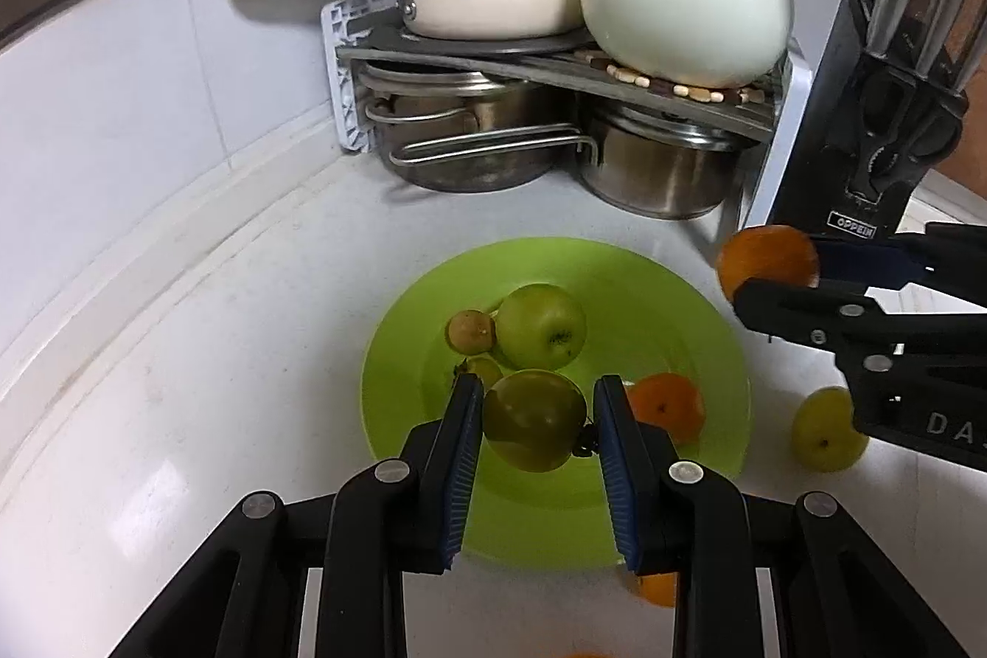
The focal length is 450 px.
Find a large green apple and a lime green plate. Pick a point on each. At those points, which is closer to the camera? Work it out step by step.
Large green apple: at (541, 329), depth ≈ 23.4 cm
Lime green plate: at (651, 322), depth ≈ 28.6 cm
Depths: 23.4 < 28.6
Answer: large green apple
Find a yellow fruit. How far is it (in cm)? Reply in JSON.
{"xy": [823, 439], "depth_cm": 19.7}
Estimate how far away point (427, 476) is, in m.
0.08
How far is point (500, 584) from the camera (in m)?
0.17
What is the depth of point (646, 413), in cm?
20.7
